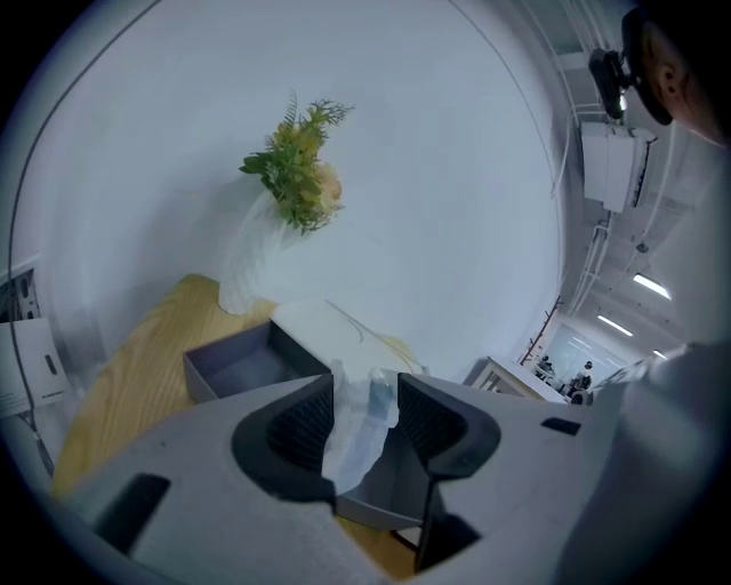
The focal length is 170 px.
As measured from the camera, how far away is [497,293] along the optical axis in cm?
74.5

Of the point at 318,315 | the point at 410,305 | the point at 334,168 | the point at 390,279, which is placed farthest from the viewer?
the point at 410,305

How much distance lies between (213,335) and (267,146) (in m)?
0.260

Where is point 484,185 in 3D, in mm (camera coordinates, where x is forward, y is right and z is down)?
(456, 398, -353)

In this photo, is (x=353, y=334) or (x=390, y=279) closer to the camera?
(x=353, y=334)

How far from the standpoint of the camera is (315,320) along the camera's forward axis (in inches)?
9.55

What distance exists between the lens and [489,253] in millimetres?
587

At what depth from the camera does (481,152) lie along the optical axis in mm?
403

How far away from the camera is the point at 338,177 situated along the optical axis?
308mm

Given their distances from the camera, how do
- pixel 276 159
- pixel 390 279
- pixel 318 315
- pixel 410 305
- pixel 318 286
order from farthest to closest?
pixel 410 305, pixel 390 279, pixel 318 286, pixel 318 315, pixel 276 159

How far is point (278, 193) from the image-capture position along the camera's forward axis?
195mm

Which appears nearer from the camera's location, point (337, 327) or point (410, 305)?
point (337, 327)

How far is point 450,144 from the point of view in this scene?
1.185 ft

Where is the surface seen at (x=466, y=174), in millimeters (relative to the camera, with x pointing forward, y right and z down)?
(416, 302, -352)

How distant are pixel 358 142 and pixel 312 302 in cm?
33.8

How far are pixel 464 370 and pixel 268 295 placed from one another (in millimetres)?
1186

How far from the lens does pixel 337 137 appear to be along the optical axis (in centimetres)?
27.3

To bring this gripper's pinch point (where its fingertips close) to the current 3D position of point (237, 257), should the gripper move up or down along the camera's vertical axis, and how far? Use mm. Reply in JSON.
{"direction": "up", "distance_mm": 101}

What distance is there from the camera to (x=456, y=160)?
15.23 inches

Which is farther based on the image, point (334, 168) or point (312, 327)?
point (334, 168)

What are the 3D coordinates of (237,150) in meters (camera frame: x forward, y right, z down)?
(0.208, -0.225, -0.246)

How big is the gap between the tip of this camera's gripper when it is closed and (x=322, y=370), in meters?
0.108

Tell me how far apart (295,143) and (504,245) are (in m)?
0.814

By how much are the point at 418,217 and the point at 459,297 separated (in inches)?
14.54

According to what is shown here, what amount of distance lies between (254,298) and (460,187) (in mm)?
587

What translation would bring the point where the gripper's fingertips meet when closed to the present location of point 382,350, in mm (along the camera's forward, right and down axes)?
(164, 19, 44)

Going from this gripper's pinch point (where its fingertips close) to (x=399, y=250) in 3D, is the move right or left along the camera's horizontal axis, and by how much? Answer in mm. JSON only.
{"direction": "right", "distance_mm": 78}
